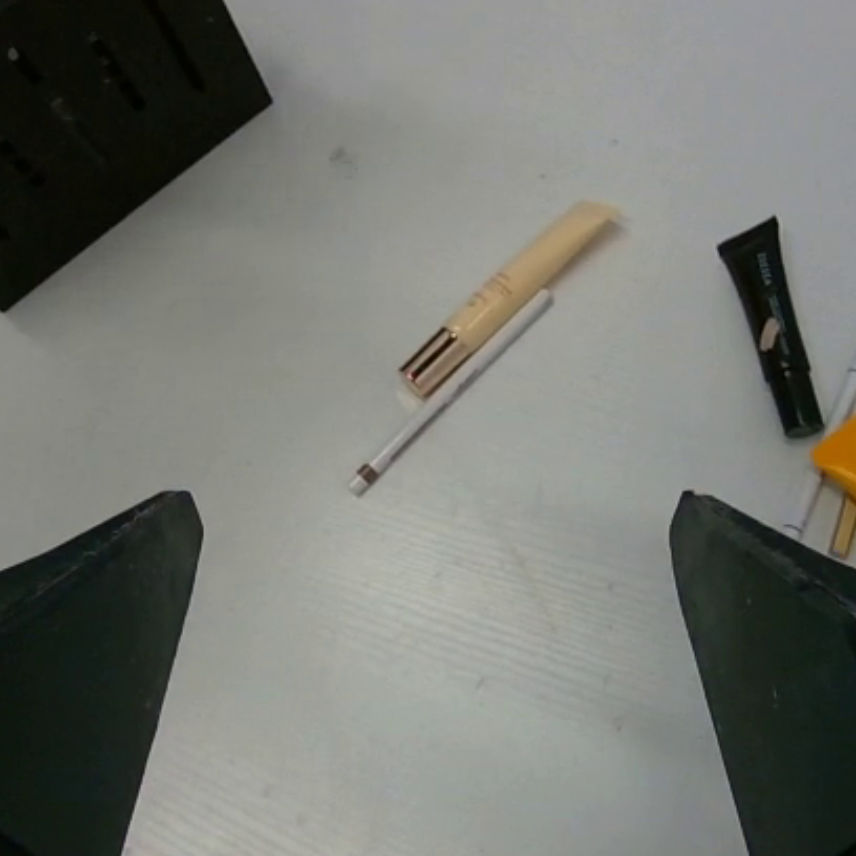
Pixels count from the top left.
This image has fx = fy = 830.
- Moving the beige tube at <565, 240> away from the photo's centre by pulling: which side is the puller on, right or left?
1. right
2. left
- 1.
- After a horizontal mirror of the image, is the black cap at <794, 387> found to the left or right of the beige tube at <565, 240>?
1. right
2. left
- 2.
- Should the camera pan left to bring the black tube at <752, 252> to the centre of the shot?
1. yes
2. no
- 2.
